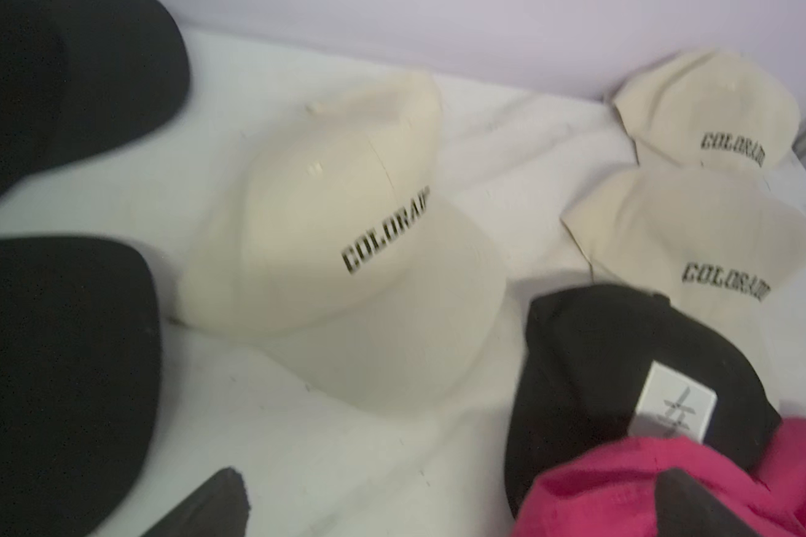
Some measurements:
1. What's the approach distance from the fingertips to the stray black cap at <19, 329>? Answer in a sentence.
That'd be 12.1cm.
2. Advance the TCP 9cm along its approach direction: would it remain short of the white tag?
yes
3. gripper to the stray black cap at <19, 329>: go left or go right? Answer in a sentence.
For the stray black cap at <19, 329>, it's left.
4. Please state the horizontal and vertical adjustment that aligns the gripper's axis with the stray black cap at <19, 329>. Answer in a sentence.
Move the gripper 23.6cm left and 4.5cm down.
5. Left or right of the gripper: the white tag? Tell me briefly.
From what I can see, right.
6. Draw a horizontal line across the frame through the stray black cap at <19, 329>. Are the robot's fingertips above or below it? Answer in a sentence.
In the frame, the robot's fingertips are below the stray black cap at <19, 329>.
